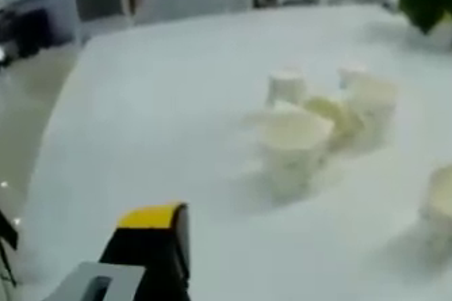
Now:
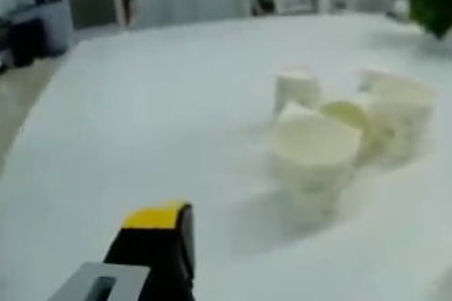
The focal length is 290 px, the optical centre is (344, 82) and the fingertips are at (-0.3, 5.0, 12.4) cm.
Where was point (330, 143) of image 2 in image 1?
[305, 134]
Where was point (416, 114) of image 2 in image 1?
[381, 110]
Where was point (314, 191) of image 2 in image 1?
[293, 168]
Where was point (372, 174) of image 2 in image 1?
[342, 159]
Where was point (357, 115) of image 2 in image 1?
[333, 110]
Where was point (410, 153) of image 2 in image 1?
[375, 142]
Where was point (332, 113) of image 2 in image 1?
[313, 108]
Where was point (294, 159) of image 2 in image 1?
[276, 146]
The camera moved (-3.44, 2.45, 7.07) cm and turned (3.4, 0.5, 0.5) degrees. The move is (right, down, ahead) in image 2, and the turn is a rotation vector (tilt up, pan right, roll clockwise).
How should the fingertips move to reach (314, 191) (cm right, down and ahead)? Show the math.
Same point in image 1: (293, 168)
Lens distortion: too large to triangulate
Depth by eye ≈ 21.2 cm
Right of the camera ≈ -2.3 cm
Down from the camera ≈ 8.4 cm
Offset = (right, down, depth) - fingertips = (-2.3, 8.4, 21.2) - (-0.3, 5.0, 12.4) = (-2.0, 3.4, 8.8) cm
Between the fingers? no
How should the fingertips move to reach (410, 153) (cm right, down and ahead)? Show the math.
Same point in image 1: (375, 142)
Lens distortion: too large to triangulate
Depth by eye ≈ 34.5 cm
Right of the camera ≈ 8.2 cm
Down from the camera ≈ 8.8 cm
Offset = (right, down, depth) - fingertips = (8.2, 8.8, 34.5) - (-0.3, 5.0, 12.4) = (8.5, 3.8, 22.1) cm
Between the fingers? no
